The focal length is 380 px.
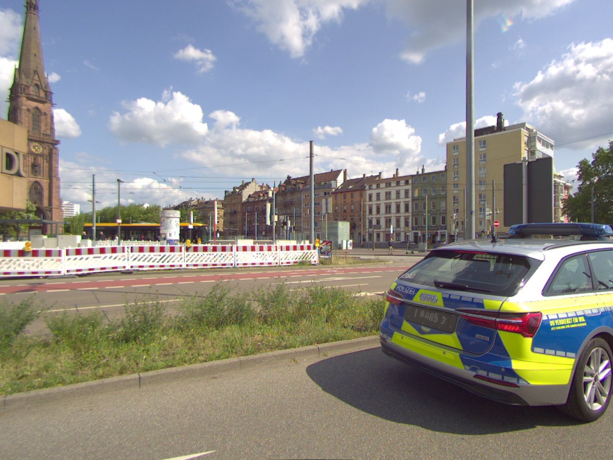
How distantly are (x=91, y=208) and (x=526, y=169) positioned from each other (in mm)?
36391

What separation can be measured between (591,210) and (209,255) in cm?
7346

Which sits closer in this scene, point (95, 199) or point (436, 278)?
point (436, 278)

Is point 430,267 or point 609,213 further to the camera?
point 609,213

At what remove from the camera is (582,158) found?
73.8 metres

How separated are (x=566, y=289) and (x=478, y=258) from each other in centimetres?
72

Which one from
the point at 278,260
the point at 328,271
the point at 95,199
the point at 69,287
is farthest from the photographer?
the point at 95,199

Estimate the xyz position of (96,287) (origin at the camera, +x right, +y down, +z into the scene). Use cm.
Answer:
(-580, 153, 1058)

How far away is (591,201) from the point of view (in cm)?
6861

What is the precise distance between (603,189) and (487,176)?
19.8 m

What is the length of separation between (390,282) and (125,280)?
1071cm

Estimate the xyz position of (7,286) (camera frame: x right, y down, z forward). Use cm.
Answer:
(-820, 150, 1058)

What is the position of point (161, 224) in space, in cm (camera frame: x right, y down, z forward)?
(-802, -30, 2114)

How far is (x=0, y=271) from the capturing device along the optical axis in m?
13.5

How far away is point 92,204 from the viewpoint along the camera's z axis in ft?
117

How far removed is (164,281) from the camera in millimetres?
11846

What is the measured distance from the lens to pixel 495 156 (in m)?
76.1

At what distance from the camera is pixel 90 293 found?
9.59 meters

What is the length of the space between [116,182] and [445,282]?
2354cm

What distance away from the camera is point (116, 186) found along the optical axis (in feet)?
75.3

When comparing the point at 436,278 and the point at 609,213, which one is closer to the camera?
the point at 436,278

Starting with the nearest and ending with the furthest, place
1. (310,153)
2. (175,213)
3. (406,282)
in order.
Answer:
(406,282)
(175,213)
(310,153)

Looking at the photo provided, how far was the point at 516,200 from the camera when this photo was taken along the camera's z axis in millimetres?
9549
